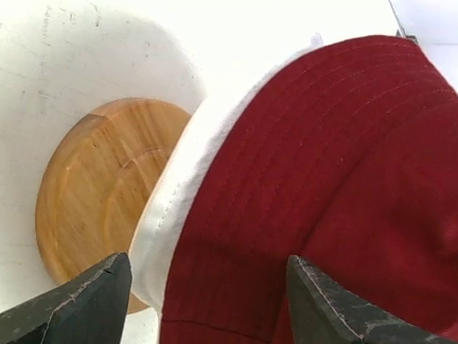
Counting only the direction the gripper points, the hat at 347,160 is ahead of the jaw tips by 0.029 m.
Measured at the fingertips, my distance to the wooden stand at 106,166 is 0.131 m.
With respect to the fingers, the hat at 347,160 is located on the right.
